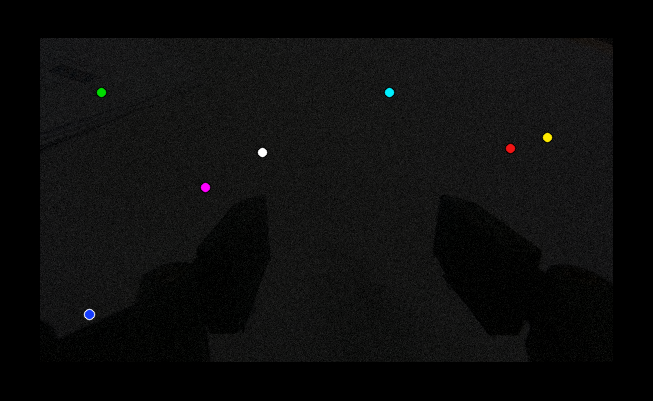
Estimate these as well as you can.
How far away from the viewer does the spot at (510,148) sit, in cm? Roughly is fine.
20

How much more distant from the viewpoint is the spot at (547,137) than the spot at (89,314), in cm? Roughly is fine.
9

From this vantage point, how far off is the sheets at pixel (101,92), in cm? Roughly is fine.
19

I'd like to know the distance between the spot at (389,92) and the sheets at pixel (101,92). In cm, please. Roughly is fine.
20

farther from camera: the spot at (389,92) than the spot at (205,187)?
yes

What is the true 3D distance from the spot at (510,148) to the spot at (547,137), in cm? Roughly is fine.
4

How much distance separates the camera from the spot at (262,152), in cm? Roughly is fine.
18

